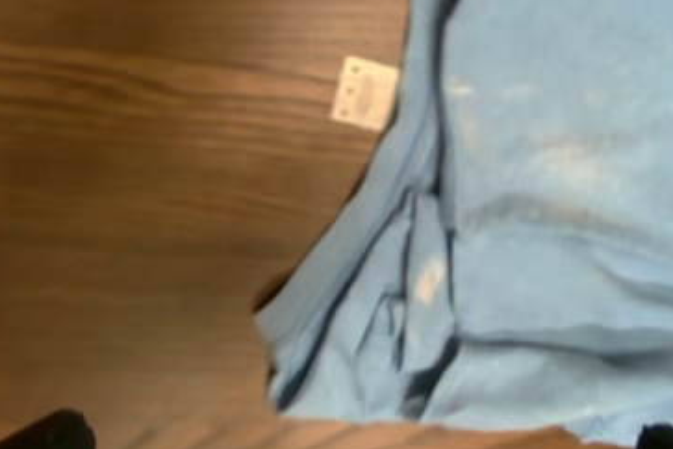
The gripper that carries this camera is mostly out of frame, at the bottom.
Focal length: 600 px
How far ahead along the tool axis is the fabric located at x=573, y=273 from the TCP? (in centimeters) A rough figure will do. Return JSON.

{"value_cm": 18}

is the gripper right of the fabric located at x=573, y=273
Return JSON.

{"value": false}

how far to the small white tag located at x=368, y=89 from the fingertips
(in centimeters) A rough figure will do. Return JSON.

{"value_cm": 18}

